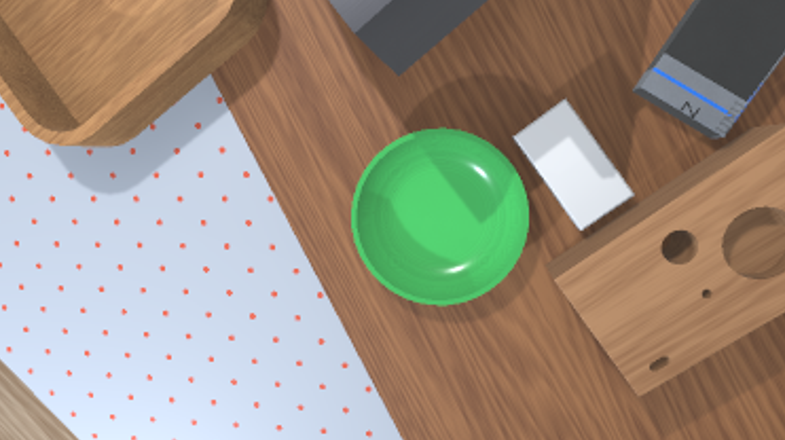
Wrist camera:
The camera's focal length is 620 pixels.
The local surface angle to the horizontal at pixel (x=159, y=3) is 0°.
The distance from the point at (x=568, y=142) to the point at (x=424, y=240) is 9.4 centimetres.
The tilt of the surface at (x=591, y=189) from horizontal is 0°.
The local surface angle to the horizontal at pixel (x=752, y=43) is 0°.
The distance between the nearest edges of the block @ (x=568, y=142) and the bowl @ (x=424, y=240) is 1.0 centimetres.
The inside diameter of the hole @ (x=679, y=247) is 1.7 centimetres.
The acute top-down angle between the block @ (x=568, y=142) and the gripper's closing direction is 52°.
